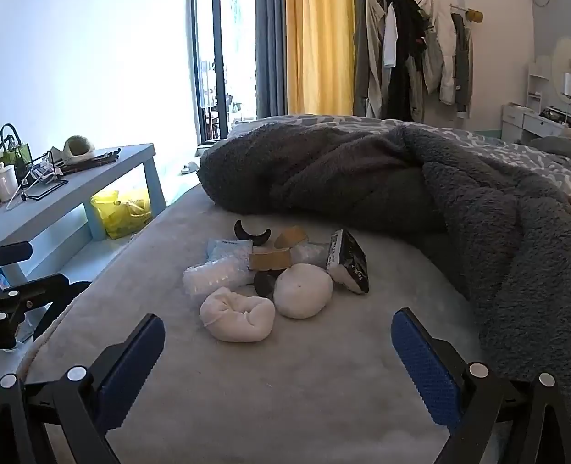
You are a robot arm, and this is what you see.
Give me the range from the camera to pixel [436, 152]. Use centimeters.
34.1

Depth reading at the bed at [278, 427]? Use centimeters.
16.8

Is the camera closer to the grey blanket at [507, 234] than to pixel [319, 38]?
Yes.

